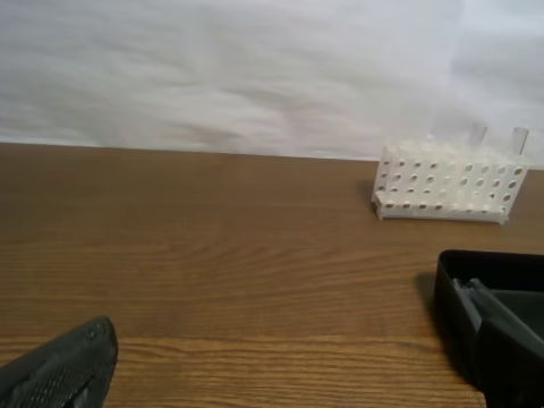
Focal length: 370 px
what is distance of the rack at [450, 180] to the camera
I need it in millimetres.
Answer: 455 millimetres
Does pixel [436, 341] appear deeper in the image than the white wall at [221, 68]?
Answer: no
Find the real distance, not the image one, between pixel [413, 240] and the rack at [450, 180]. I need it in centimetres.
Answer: 9.4 centimetres
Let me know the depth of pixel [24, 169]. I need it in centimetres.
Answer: 54.9 centimetres
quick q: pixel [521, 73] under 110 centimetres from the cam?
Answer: yes
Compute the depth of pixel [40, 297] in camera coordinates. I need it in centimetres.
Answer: 33.7 centimetres
